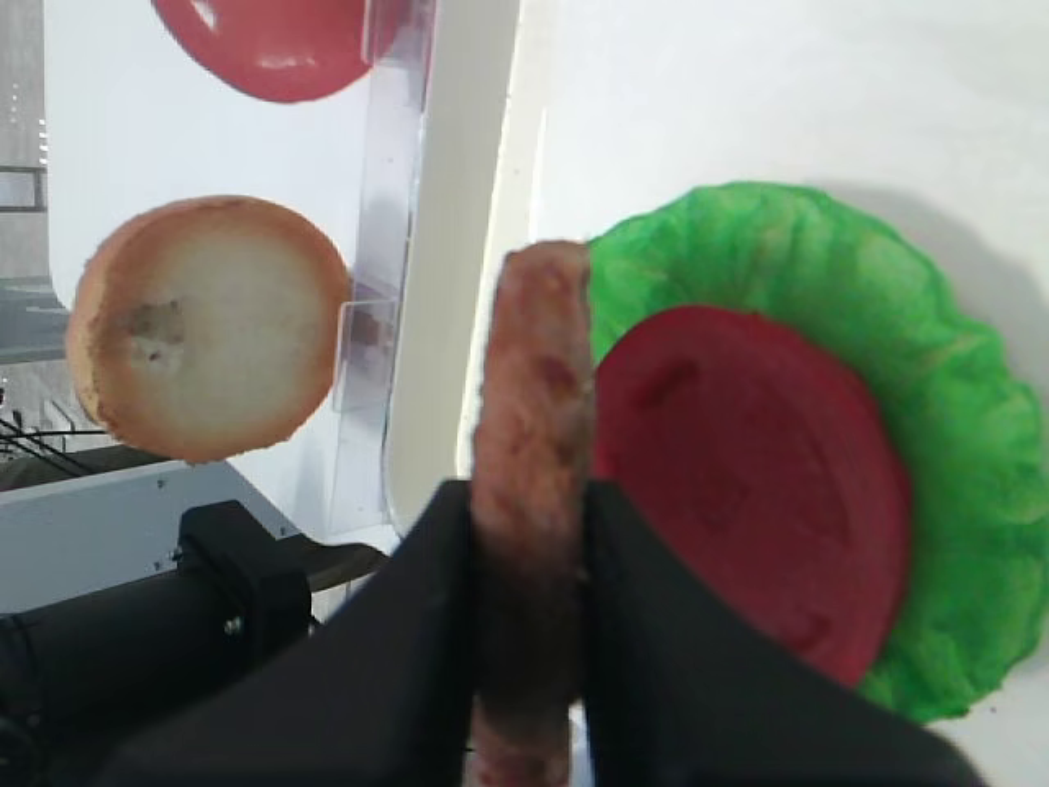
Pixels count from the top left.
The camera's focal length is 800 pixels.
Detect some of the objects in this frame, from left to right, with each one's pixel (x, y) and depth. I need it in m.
1. bread bun: [200, 330]; 0.269 m
2. red tomato slice: [286, 51]; 0.241 m
3. clear plastic tray: [369, 335]; 0.305 m
4. red tomato slice: [764, 464]; 0.160 m
5. green lettuce leaf: [967, 433]; 0.141 m

